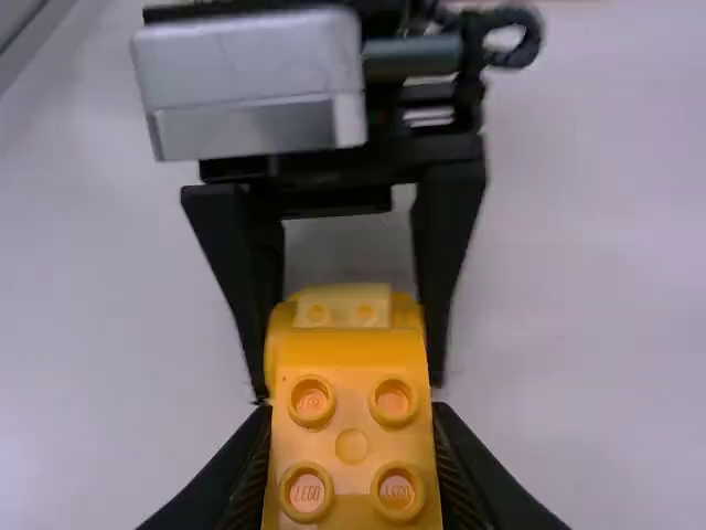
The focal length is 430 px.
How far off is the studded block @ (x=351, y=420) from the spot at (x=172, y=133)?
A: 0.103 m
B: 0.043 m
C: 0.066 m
C
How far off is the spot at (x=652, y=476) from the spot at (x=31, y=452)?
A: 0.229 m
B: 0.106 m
A
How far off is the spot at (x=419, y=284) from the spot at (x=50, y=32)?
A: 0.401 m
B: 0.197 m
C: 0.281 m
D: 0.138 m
A
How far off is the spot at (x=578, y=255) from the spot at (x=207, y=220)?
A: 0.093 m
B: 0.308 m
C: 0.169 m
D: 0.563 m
C
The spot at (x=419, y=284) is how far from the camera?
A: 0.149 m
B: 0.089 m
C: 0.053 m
A
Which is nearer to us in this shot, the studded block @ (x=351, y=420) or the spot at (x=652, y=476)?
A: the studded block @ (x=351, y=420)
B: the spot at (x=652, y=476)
A
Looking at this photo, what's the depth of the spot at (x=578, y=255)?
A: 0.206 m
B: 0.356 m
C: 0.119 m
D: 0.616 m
A
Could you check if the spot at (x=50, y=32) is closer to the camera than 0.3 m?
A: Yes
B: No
B
